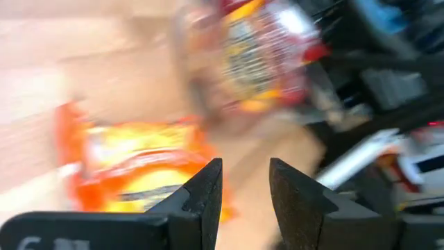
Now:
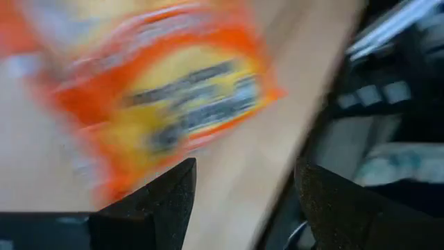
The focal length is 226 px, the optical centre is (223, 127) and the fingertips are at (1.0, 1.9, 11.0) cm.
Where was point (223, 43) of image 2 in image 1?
[189, 170]
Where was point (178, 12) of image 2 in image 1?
[165, 151]
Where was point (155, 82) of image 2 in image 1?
[140, 188]
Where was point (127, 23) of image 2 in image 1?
[134, 154]
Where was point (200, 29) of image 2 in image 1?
[176, 161]
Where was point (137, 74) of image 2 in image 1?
[130, 182]
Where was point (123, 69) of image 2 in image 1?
[122, 178]
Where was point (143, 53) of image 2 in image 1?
[137, 170]
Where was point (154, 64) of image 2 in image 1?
[142, 177]
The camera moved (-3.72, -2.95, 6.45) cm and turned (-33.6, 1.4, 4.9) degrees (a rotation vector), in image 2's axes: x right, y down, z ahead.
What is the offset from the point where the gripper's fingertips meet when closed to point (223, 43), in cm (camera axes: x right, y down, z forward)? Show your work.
Match in image 1: (189, 170)
Lens distortion: small
Without the rotation = (189, 170) rotated by (33.6, -1.4, -4.9) degrees = (179, 35)
Disparity in x = 179 - 223 = -44 px
Pixels from centre = 179 - 223 = -44 px
Depth = (focal length * move right - pixels from centre * move ahead) / disparity = (226 * (-3.72) - (-44) * 6.45) / (-44) = (-840.72 - (-283.8)) / (-44) = -556.92 / (-44) = 12.7 cm
Right of the camera = (x - centre x) * depth / focal length = (223 - 223) * 12.7 / 226 = 0.0 cm
Down from the camera = (y - centre y) * depth / focal length = (43 - 127) * 12.7 / 226 = -4.7 cm
Offset = (right, down, depth) - fingertips = (0.0, -4.7, 12.7) - (1.0, 1.9, 11.0) = (-1.0, -6.6, 1.7) cm
Would closing now pinch that exact spot? no
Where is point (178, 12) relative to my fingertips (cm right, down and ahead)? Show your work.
Match in image 1: (165, 151)
Lens distortion: small
Without the rotation = (165, 151) rotated by (33.6, -1.4, -4.9) degrees = (148, 15)
Disparity in x = 148 - 178 = -30 px
Pixels from centre = 148 - 223 = -75 px
Depth = (focal length * move right - pixels from centre * move ahead) / disparity = (226 * (-3.72) - (-75) * 6.45) / (-30) = (-840.72 - (-483.75)) / (-30) = -356.97 / (-30) = 11.9 cm
Right of the camera = (x - centre x) * depth / focal length = (178 - 223) * 11.9 / 226 = -2.4 cm
Down from the camera = (y - centre y) * depth / focal length = (12 - 127) * 11.9 / 226 = -6.1 cm
Offset = (right, down, depth) - fingertips = (-2.4, -6.1, 11.9) - (1.0, 1.9, 11.0) = (-3.4, -8.0, 0.9) cm
Would closing now pinch that exact spot? no
